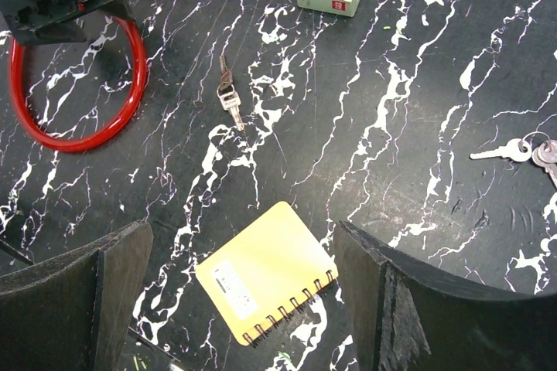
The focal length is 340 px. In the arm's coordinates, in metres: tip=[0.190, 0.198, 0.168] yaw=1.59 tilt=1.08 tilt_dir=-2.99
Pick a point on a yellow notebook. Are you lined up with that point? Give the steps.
Yellow notebook: at (271, 268)
Going straight down, the gripper lands at: (288, 240)
Gap right in the picture: about -0.014 m
Gap up in the picture: about -0.024 m
Picture right, in the arm's axes = (cos(yaw), sin(yaw)) = (cos(1.59), sin(1.59)) = (-0.019, 1.000)
Picture up, in the arm's axes = (-sin(yaw), cos(yaw)) = (-1.000, -0.019)
Move = gap right * picture right + gap up * picture up = -0.014 * (-0.019, 1.000) + (-0.024) * (-1.000, -0.019) = (0.024, -0.014) m
Target = tip + move = (0.190, 0.198) + (0.024, -0.014) = (0.214, 0.184) m
Distance to move = sqrt(0.024^2 + (-0.014)^2) = 0.028 m
Lined up (within 0.02 m)? 0.028 >= 0.02, so no
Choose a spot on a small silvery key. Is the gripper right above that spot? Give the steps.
Small silvery key: at (230, 100)
Going straight down, the gripper lands at: (288, 240)
Gap right in the picture: about -0.051 m
Gap up in the picture: about 0.135 m
Picture right, in the arm's axes = (cos(yaw), sin(yaw)) = (cos(1.59), sin(1.59)) = (-0.019, 1.000)
Picture up, in the arm's axes = (-sin(yaw), cos(yaw)) = (-1.000, -0.019)
Move = gap right * picture right + gap up * picture up = -0.051 * (-0.019, 1.000) + 0.135 * (-1.000, -0.019) = (-0.134, -0.054) m
Target = tip + move = (0.190, 0.198) + (-0.134, -0.054) = (0.056, 0.144) m
Distance to move = sqrt((-0.134)^2 + (-0.054)^2) = 0.144 m
Lined up (within 0.02 m)? 0.144 >= 0.02, so no
